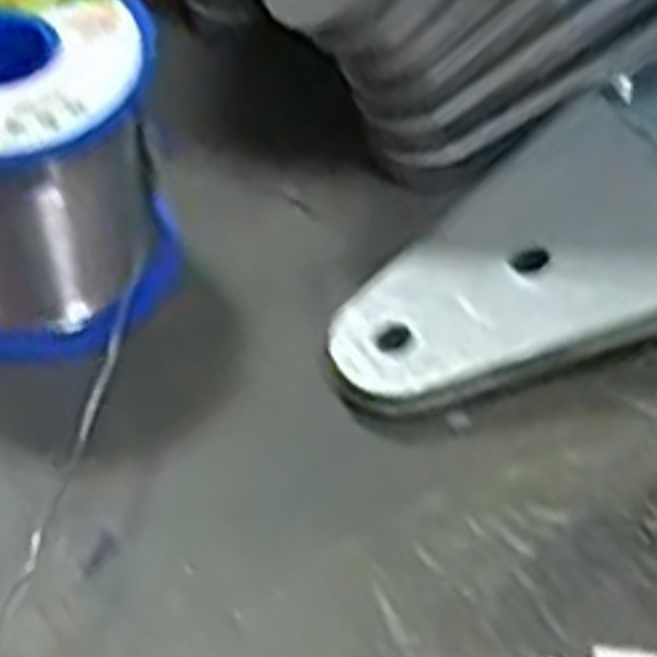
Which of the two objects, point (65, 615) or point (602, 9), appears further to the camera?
point (602, 9)

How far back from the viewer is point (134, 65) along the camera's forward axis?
334 mm

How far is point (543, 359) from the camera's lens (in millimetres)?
346

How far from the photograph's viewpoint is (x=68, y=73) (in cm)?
32.9

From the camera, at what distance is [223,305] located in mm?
372

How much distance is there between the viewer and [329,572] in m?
0.32

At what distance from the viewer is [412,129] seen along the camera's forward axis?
1.263 ft

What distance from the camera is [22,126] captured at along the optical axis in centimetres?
32.2

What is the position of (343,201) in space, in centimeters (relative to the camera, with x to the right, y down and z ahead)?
(0.4, -3.2, 39.7)

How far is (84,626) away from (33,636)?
11 mm

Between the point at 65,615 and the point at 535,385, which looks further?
the point at 535,385

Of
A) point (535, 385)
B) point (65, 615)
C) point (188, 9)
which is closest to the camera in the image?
point (65, 615)

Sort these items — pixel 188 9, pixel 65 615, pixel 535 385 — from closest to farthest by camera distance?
pixel 65 615
pixel 535 385
pixel 188 9

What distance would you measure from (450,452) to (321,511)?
0.03 meters

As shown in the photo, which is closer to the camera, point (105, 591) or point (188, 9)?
point (105, 591)

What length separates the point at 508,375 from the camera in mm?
345

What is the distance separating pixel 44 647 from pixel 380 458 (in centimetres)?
8.6

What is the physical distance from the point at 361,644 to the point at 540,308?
0.291ft

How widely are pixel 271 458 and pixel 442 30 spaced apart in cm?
10.4

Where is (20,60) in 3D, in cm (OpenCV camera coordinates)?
(-6.5, -5.6, 33.3)

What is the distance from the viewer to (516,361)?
1.131 ft

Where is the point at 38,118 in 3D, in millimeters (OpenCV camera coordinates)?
(-59, -43, 322)

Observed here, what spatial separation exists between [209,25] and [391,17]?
9.8 centimetres
